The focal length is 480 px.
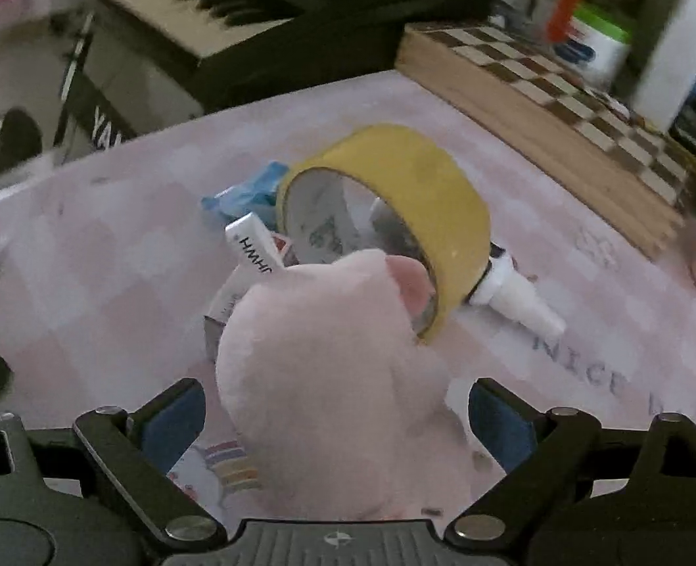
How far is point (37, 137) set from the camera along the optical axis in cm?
106.1

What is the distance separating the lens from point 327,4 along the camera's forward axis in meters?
0.410

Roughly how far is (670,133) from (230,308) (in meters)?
0.457

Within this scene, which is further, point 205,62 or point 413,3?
point 413,3

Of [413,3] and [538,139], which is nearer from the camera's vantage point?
[538,139]

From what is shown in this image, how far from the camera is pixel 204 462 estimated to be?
0.562 ft

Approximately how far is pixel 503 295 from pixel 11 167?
123.4 cm

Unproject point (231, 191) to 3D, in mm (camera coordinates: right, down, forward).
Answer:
(-60, -47, 245)

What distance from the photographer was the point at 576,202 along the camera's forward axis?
0.341 m

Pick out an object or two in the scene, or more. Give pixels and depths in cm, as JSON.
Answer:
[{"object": "white nozzle bottle", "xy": [517, 299], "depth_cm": 23.3}]

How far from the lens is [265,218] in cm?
23.5

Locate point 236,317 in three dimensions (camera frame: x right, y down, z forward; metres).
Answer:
(-0.034, 0.010, 0.148)

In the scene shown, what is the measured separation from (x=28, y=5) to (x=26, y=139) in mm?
1303

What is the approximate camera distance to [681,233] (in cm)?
35.9

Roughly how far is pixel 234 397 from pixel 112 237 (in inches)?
5.42

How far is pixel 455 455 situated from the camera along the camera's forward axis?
0.455 ft

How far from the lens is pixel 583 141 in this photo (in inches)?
12.71

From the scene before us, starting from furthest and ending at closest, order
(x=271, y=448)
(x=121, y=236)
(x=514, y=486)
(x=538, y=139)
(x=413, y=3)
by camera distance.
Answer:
(x=413, y=3)
(x=538, y=139)
(x=121, y=236)
(x=271, y=448)
(x=514, y=486)
